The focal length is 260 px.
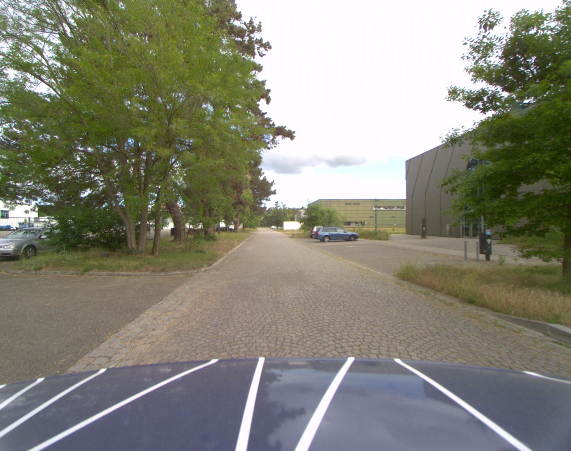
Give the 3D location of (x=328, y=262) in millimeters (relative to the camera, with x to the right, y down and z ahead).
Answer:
(2032, 1772, 13026)

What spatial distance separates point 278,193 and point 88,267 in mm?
43729

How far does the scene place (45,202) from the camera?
14932mm

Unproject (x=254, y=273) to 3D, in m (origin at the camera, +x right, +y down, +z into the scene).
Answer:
(-1.15, 1.71, 9.34)

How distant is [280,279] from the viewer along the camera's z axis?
329 inches

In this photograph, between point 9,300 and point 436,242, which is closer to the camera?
point 9,300

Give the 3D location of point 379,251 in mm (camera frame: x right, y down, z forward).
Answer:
(6150, 1739, 18210)

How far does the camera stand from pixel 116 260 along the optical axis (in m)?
9.93

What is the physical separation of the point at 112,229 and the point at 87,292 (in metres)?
4.67

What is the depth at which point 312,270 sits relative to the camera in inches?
409

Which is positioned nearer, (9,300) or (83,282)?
(9,300)

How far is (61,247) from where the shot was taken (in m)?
10.1

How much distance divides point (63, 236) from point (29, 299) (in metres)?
5.56

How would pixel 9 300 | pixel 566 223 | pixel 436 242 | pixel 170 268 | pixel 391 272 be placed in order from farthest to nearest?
1. pixel 436 242
2. pixel 391 272
3. pixel 170 268
4. pixel 566 223
5. pixel 9 300

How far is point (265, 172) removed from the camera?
49.9 metres

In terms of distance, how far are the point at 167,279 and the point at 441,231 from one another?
29940mm

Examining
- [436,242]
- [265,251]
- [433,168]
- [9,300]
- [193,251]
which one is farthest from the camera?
[433,168]

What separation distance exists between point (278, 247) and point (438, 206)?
2018cm

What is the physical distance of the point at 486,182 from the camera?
6423 mm

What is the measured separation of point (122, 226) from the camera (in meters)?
11.7

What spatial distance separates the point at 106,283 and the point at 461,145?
33.6 feet

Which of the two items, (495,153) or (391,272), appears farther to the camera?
(391,272)

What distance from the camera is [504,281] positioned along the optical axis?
8.44 m
